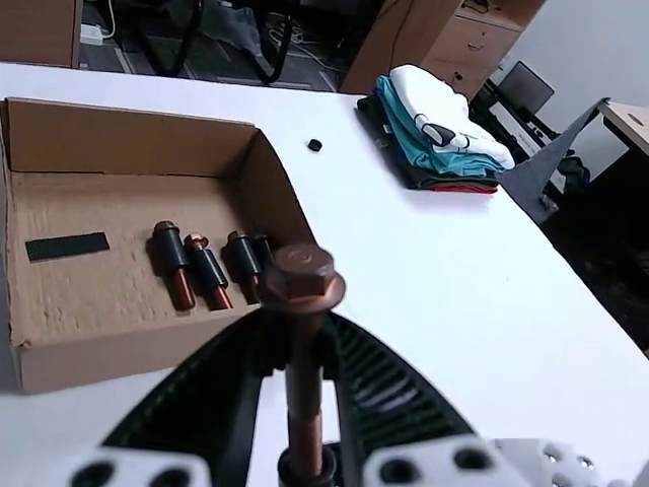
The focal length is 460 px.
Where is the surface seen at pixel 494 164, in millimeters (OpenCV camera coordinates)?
(222, -104, 604)

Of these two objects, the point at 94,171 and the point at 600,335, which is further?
the point at 600,335

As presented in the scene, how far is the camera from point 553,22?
2462 mm

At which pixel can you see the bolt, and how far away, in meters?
(302, 407), 0.134 meters

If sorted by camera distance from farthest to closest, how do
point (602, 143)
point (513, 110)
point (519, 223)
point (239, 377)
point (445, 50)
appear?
1. point (513, 110)
2. point (602, 143)
3. point (445, 50)
4. point (519, 223)
5. point (239, 377)

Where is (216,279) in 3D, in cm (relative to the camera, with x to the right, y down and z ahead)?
(-8.4, 2.7, 35.1)

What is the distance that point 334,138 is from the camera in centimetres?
58.5

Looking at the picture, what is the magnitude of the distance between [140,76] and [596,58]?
8.270 feet

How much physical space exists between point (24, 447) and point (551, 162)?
1.606 metres

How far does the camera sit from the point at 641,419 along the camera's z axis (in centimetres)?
47.4

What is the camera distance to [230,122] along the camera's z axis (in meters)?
0.390

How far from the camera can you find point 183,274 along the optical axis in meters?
0.348

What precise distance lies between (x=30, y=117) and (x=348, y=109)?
0.417 m

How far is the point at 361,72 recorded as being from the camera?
230.8 centimetres

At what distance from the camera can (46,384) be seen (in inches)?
10.09

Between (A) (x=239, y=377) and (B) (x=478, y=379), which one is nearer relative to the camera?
(A) (x=239, y=377)

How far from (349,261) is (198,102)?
251mm

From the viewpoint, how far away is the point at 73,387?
27.2cm
